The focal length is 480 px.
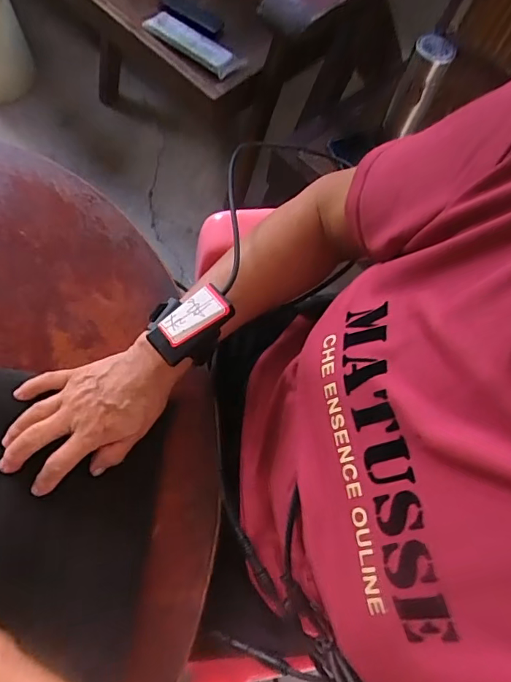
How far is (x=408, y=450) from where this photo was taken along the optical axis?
264 mm

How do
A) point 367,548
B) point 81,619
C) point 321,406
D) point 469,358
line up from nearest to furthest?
point 469,358 < point 367,548 < point 321,406 < point 81,619

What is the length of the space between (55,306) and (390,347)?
35.8 centimetres

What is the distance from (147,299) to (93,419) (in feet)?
0.484

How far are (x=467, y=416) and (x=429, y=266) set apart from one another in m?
0.092

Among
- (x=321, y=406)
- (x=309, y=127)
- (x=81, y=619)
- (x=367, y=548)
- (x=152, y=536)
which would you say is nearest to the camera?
(x=367, y=548)

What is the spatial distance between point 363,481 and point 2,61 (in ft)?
4.209

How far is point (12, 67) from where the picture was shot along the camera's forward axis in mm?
1135

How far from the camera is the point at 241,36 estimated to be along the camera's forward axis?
90.3 centimetres

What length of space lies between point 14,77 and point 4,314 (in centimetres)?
96.5

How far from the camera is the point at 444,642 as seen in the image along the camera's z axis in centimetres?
22.9

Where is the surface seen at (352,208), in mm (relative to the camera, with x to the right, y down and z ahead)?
(76, -104, 374)

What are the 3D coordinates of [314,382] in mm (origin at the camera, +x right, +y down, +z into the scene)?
(41, 28, 327)

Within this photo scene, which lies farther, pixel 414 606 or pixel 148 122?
pixel 148 122

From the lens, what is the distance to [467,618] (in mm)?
220

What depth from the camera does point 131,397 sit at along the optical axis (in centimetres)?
40.9

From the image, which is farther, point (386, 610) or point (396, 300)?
point (396, 300)

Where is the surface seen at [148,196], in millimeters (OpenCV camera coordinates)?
(-247, -333, 1107)

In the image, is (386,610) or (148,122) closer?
(386,610)

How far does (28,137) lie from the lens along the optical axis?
1137 millimetres

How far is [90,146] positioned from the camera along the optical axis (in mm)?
1174

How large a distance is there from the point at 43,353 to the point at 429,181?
0.385m

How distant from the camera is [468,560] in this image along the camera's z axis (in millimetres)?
223
